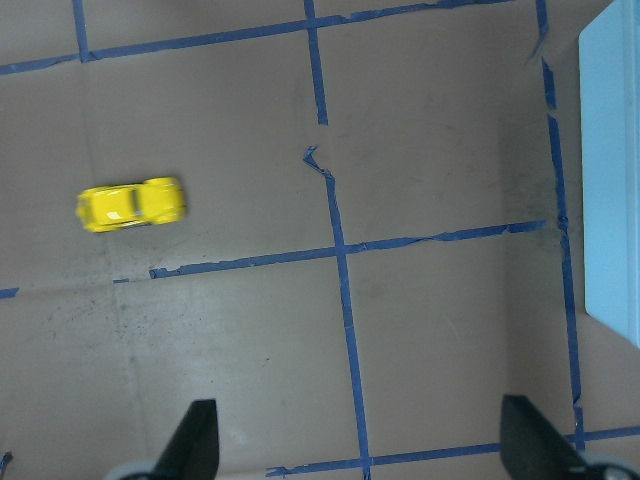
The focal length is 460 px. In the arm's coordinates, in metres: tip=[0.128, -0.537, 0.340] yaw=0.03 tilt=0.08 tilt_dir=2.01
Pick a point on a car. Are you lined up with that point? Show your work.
Car: pixel (154, 202)
Where the gripper would land: (345, 287)
Offset right in the picture ~ -0.201 m
Offset up in the picture ~ 0.095 m
Picture right, in the arm's axes = (cos(yaw), sin(yaw)) = (cos(0.03), sin(0.03)) = (1.000, 0.030)
Picture up, in the arm's axes = (-sin(yaw), cos(yaw)) = (-0.030, 1.000)
Move = offset right * picture right + offset up * picture up = -0.201 * (1.000, 0.030) + 0.095 * (-0.030, 1.000) = (-0.204, 0.089) m
Goal = tip + move = (0.128, -0.537) + (-0.204, 0.089) = (-0.076, -0.448) m
Distance to move = sqrt((-0.204)**2 + 0.089**2) = 0.223 m
Lined up (within 0.02 m)? 0.223 >= 0.02, so no
